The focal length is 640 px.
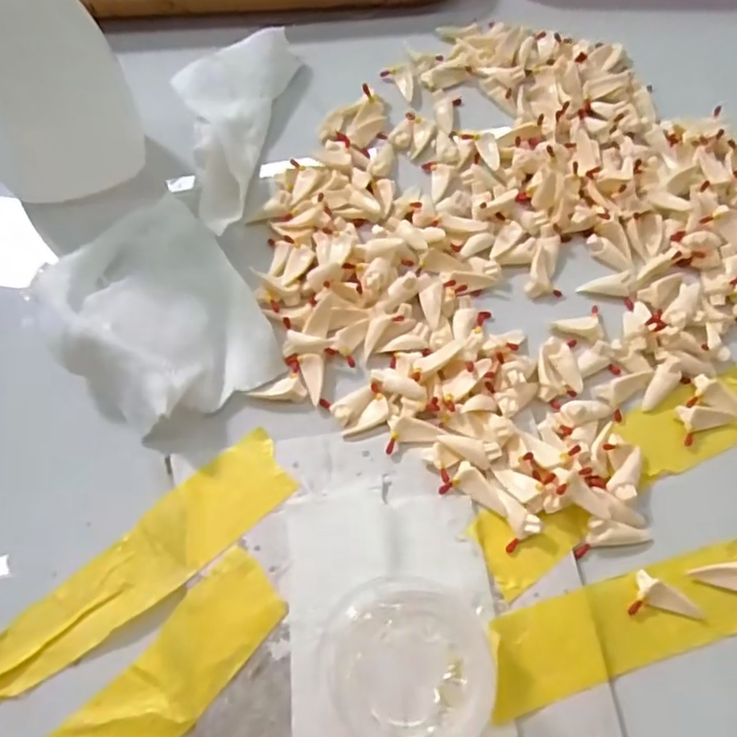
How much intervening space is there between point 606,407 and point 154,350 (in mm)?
119

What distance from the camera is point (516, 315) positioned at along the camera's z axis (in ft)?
0.611

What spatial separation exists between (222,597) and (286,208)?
113 mm

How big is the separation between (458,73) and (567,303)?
9.3 centimetres

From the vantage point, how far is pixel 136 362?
0.158 meters

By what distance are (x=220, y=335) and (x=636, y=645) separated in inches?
5.12

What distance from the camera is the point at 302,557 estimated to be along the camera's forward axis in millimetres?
152

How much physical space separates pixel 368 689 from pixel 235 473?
0.069 metres

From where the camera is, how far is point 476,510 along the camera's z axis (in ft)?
0.520

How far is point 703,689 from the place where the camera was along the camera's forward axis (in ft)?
0.487

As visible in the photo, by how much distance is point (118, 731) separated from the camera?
0.140 metres

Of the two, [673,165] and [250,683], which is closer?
[250,683]

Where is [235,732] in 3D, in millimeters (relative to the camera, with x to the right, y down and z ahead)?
(-29, 79, 139)

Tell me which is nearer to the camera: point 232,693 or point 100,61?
point 232,693

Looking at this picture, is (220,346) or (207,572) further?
(220,346)

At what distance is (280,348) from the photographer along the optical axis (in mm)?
176

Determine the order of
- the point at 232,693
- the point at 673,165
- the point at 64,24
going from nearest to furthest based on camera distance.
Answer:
the point at 232,693
the point at 64,24
the point at 673,165

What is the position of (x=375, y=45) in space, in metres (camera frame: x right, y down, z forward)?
(0.002, -0.115, 0.227)

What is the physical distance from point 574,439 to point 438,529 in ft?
0.142

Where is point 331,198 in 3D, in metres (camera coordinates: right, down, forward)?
(-0.011, -0.052, 0.197)

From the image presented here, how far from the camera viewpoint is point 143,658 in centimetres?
14.5

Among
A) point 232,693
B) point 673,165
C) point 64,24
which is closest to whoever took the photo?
point 232,693

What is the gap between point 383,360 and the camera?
0.583ft
